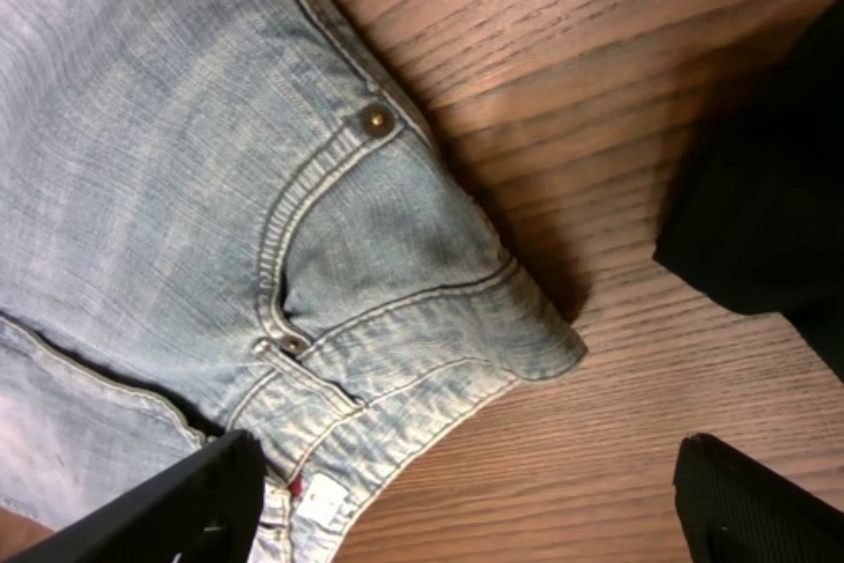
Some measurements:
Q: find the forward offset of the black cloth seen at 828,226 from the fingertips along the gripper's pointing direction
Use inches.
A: 1.8 inches.
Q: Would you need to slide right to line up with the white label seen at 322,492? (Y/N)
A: N.
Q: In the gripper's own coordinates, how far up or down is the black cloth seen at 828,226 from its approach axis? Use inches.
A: Up by 1.1 inches.
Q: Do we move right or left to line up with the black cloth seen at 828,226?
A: Right.
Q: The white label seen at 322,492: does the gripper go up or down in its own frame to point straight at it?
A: Down.
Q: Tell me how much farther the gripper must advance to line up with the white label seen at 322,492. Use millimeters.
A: 113 millimeters.
